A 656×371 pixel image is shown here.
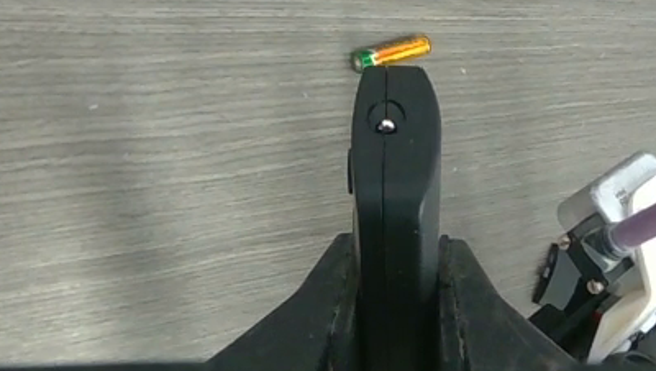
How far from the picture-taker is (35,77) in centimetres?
27.5

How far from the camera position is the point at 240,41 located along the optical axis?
312 mm

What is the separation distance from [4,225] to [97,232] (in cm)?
3.3

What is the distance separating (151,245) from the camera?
0.988 feet

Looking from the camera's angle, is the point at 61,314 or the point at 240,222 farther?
the point at 240,222

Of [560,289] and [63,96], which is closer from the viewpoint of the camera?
[63,96]

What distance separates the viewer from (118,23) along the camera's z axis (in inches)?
11.30

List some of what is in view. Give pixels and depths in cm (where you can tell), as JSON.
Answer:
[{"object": "orange-yellow cylinder battery", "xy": [392, 54]}, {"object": "black plastic remote control", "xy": [396, 178], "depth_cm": 10.0}]

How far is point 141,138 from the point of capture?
0.296 m

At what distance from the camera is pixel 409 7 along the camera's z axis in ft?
1.165

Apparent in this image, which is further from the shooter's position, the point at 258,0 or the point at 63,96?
the point at 258,0

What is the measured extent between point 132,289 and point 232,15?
0.399 feet

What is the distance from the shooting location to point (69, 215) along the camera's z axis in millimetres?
285

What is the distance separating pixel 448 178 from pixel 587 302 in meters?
0.118

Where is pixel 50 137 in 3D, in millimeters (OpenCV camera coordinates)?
(-104, -19, 279)

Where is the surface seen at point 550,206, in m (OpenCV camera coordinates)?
(0.135, 0.012, 0.417)

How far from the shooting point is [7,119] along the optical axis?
10.67 inches

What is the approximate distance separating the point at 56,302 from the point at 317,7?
0.547ft
